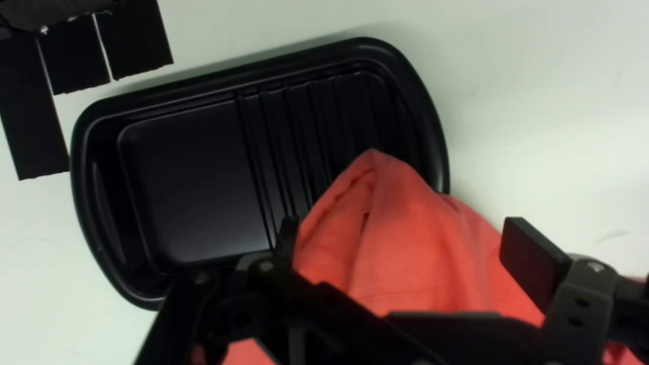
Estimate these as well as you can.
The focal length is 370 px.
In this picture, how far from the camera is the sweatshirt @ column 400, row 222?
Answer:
204 millimeters
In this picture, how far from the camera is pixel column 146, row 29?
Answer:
275 millimeters
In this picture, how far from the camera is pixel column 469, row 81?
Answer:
247 millimeters
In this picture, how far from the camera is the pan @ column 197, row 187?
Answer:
286 millimeters
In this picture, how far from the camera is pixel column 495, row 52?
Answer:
243 millimeters
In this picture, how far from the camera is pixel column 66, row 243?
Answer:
304 millimeters
